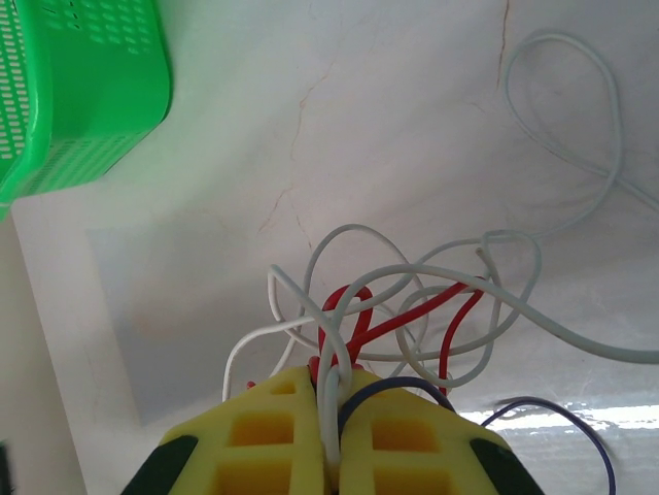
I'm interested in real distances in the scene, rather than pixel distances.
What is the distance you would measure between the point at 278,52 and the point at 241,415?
0.203 m

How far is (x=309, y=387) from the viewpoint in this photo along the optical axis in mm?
82

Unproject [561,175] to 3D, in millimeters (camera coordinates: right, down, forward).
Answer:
(82, -25, 140)

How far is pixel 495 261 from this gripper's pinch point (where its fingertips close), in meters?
0.096

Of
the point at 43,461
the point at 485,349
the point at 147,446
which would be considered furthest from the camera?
the point at 43,461

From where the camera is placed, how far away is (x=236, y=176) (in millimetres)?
262

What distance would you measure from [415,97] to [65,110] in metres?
0.200

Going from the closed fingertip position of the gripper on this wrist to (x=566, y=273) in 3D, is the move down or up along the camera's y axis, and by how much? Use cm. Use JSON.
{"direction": "up", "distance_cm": 2.4}

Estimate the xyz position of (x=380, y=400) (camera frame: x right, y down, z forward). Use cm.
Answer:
(1.0, 2.9, 7.6)

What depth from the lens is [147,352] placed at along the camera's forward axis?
1.307 feet

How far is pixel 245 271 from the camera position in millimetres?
270

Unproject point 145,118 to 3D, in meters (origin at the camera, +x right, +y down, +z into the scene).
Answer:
(-0.131, -0.093, 0.291)

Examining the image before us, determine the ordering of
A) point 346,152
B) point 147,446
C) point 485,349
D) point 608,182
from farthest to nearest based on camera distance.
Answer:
point 147,446 → point 346,152 → point 485,349 → point 608,182

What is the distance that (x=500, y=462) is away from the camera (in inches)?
2.28

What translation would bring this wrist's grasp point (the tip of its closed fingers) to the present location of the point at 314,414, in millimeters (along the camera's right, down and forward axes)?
(-4, -4, -23)

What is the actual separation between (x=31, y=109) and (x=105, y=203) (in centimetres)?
21.5

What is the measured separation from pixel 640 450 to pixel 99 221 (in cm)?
47.1

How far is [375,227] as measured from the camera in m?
0.196

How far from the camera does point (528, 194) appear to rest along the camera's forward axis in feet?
0.485

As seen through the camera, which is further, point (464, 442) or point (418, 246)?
point (418, 246)

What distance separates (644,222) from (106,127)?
296 millimetres

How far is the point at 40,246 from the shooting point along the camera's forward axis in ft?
2.005

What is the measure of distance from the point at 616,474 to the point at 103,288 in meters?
0.474

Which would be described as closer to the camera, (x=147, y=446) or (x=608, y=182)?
(x=608, y=182)

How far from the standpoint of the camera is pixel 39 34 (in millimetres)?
202

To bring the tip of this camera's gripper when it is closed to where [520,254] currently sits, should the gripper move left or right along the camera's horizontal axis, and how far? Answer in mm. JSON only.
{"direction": "right", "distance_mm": 72}

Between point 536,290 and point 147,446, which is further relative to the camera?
point 147,446
